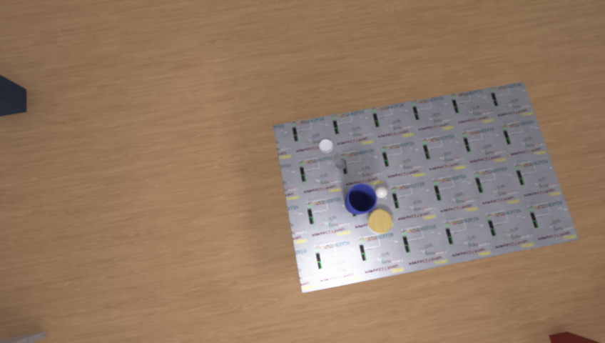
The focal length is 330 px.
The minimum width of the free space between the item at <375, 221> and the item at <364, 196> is 17 millimetres.
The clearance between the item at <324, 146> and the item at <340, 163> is 40 millimetres.
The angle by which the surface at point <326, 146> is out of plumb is 89 deg.
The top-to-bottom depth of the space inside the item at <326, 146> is 6 millimetres.
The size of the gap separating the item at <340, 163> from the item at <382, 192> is 133 millimetres.
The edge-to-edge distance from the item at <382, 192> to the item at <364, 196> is 35 millimetres.
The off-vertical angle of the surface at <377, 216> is 90 deg.
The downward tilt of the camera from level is 78 deg.
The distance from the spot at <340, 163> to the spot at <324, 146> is 89 millimetres.
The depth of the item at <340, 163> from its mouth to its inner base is 18 millimetres.
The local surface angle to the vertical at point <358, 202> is 90 deg.
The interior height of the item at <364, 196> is 135 millimetres.
